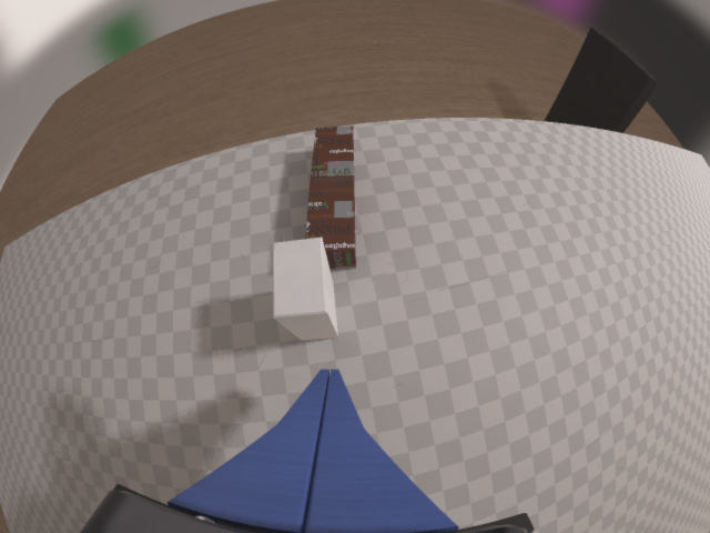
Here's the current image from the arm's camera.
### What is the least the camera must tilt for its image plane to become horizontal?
23 deg

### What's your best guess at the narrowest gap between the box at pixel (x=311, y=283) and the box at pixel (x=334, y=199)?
1 cm

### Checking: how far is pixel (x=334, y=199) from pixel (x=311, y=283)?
8 cm

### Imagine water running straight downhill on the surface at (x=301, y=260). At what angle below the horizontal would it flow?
0 deg

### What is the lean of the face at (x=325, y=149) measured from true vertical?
90 deg

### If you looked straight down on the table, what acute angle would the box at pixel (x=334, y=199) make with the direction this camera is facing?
1 deg

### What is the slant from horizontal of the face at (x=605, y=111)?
90 deg

